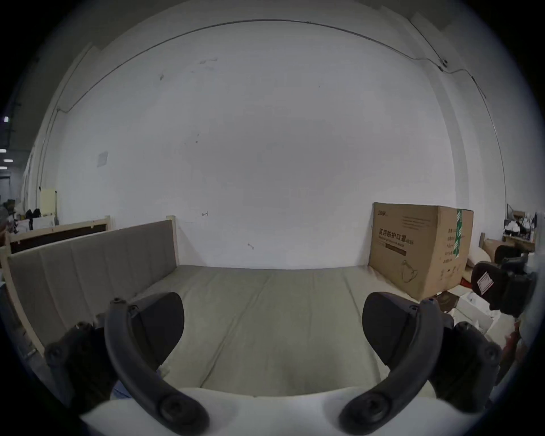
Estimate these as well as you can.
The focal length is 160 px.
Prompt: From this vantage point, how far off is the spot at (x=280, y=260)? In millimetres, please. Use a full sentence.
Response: The camera is separated from the spot at (x=280, y=260) by 1116 millimetres.

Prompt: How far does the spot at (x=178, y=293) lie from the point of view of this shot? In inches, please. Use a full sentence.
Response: In camera coordinates, the spot at (x=178, y=293) has a depth of 27.5 inches.

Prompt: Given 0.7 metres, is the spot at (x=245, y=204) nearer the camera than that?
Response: no

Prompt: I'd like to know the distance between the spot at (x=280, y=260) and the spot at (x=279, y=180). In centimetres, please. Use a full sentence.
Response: A straight line from the spot at (x=280, y=260) to the spot at (x=279, y=180) would be 55.7 centimetres long.

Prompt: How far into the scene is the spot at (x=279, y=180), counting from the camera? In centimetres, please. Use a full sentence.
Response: The distance from the camera to the spot at (x=279, y=180) is 106.2 centimetres.

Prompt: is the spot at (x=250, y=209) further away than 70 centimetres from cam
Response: yes

